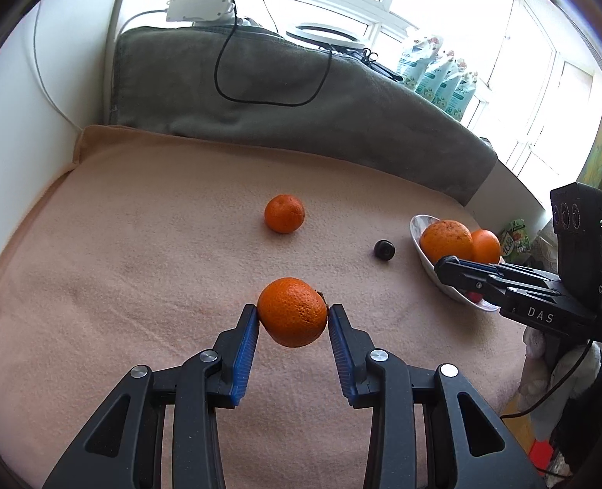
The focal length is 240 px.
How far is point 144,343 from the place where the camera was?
0.123 meters

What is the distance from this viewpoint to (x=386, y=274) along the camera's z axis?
9.71 inches

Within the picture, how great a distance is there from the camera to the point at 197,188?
10.05 inches

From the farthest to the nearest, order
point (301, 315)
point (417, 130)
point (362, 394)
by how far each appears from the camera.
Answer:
1. point (417, 130)
2. point (301, 315)
3. point (362, 394)

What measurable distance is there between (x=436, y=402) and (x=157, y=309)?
17.1cm

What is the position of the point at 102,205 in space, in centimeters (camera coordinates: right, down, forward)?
(-21.4, -4.4, 18.8)

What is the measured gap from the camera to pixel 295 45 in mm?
255

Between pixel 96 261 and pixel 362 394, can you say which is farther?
pixel 96 261

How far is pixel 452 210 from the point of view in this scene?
46.7 cm

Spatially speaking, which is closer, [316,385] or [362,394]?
[362,394]

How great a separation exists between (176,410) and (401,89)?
0.460 m

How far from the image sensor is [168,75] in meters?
0.245

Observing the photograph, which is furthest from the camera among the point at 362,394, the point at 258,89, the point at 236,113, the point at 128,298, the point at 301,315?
the point at 236,113

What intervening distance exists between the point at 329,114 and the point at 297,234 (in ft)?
0.676

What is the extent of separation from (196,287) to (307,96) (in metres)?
0.301

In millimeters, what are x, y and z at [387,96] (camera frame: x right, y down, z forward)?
(144, -243, 316)

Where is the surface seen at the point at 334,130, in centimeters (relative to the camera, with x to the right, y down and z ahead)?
(5.4, -18.0, 34.1)

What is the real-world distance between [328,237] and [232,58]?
27.7 cm

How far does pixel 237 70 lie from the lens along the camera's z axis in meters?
0.256

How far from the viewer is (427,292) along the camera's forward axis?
9.57 inches

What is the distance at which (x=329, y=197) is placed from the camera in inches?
12.78

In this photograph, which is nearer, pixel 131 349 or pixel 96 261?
pixel 131 349

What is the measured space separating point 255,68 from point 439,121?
0.344 m
